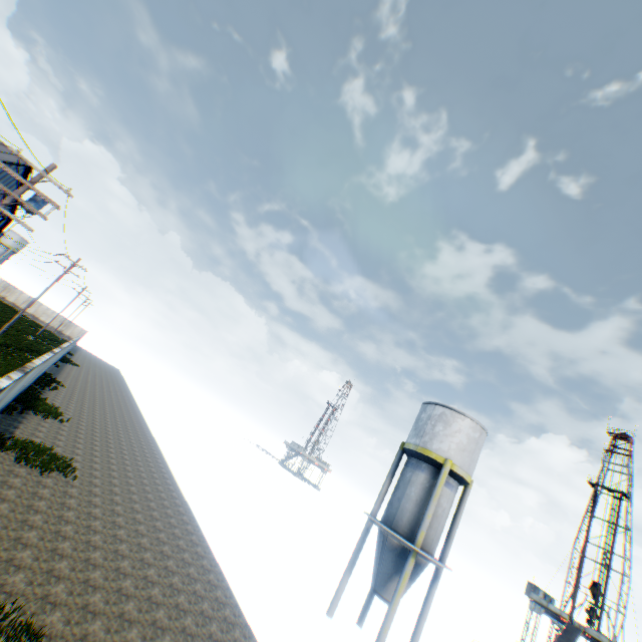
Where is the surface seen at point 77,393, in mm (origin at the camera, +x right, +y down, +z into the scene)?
(-22261, 6655, 29375)

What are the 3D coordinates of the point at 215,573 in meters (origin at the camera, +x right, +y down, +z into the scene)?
(-4.55, 10.84, 13.80)

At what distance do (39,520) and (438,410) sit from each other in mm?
18709

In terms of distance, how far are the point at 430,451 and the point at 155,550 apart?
1411 centimetres

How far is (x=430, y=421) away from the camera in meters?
19.5

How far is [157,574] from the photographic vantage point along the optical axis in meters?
11.3

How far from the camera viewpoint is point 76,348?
214ft

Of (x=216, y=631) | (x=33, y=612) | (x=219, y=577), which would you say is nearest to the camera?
(x=33, y=612)

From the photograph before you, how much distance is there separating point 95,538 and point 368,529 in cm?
1357

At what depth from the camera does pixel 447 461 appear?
17.8m

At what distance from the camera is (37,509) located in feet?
35.1

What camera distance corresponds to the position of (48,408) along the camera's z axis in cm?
1964

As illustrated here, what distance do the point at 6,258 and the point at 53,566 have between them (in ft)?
285

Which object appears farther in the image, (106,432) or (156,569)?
(106,432)

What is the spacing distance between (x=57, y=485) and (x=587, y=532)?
216ft

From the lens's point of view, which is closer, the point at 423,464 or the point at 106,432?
the point at 423,464

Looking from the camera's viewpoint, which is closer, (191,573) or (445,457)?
(191,573)

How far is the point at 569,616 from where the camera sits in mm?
43406

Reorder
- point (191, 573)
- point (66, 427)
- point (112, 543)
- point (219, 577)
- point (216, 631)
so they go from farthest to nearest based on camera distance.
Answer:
point (66, 427)
point (219, 577)
point (191, 573)
point (112, 543)
point (216, 631)

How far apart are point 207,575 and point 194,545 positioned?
2.21 meters

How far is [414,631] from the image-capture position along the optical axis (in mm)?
16172

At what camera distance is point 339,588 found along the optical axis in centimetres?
1733

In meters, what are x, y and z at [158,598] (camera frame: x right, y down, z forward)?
(-5.14, 8.80, 10.19)
